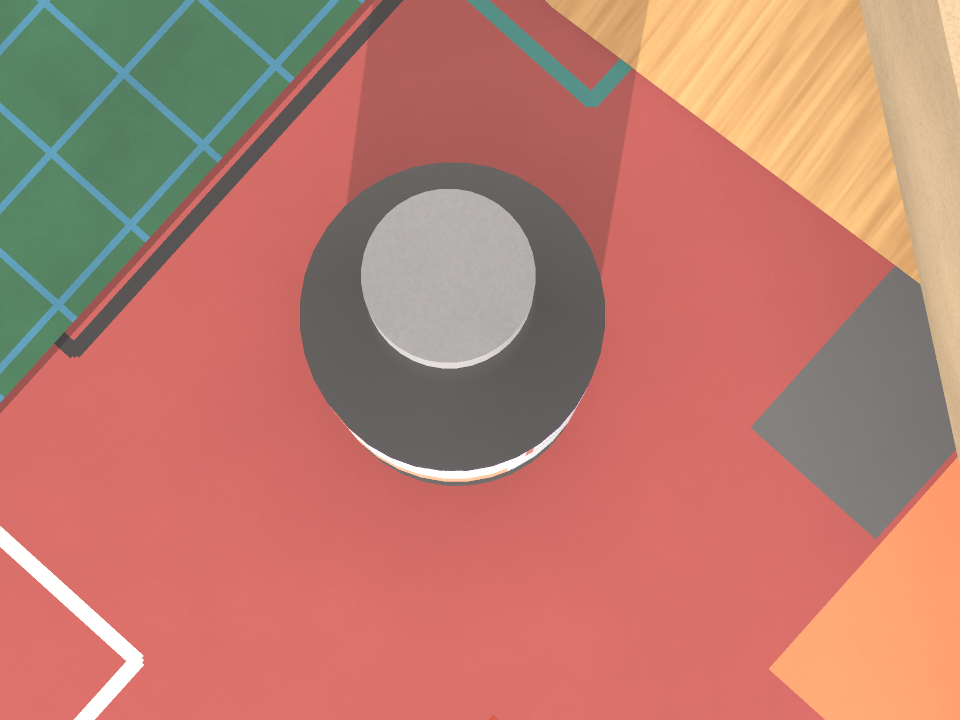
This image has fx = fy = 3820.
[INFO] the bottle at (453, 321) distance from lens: 65.4 cm
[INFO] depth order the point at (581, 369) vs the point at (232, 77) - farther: the point at (232, 77)
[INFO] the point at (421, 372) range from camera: 69.4 cm
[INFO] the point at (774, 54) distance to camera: 88.9 cm
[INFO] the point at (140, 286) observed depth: 88.6 cm
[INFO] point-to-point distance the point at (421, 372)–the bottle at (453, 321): 4.1 cm
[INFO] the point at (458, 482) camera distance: 85.6 cm
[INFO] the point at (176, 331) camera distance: 88.6 cm
